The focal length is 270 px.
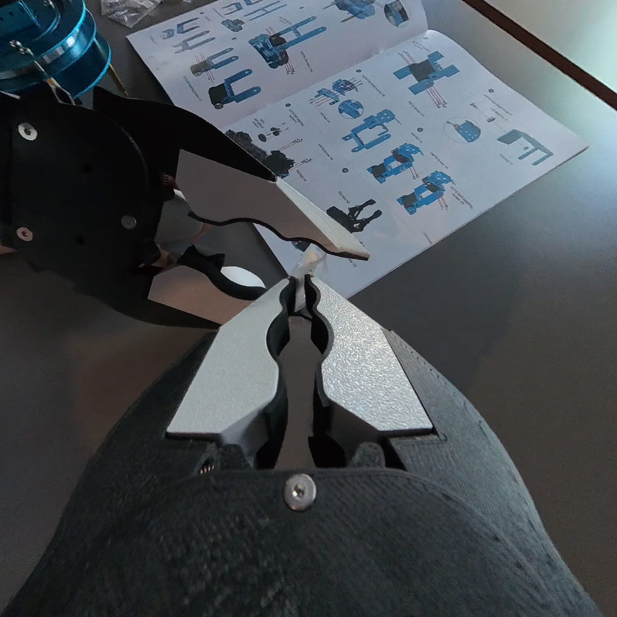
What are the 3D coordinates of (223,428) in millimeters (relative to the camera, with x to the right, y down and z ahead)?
(-21, 29, 65)

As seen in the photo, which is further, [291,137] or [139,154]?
[291,137]

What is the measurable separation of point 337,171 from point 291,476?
9.54 inches

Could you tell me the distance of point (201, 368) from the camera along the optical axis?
0.265 ft

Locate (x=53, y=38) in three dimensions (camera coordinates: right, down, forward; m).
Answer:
(-0.186, -0.197, 0.190)

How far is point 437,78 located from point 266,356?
340mm

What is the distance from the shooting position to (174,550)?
0.143 ft

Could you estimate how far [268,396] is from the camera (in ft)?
0.237

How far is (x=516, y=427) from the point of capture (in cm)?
17.1

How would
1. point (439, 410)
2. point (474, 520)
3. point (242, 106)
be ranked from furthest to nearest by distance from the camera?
point (242, 106) → point (439, 410) → point (474, 520)

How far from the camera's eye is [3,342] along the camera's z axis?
193mm

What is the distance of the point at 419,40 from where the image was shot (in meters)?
0.288

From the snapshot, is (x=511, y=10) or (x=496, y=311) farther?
(x=511, y=10)

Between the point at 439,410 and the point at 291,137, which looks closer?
the point at 439,410

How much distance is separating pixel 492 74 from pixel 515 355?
0.285 metres

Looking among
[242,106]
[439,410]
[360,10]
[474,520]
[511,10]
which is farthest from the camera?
[511,10]

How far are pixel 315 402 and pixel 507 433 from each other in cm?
11.9

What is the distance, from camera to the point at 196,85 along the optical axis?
259 mm

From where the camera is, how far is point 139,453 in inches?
2.37

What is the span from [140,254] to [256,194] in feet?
0.200

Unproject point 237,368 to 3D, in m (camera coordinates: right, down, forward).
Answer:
(-0.021, 0.018, 0.081)

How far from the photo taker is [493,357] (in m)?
0.185

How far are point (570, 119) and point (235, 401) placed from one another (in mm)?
372
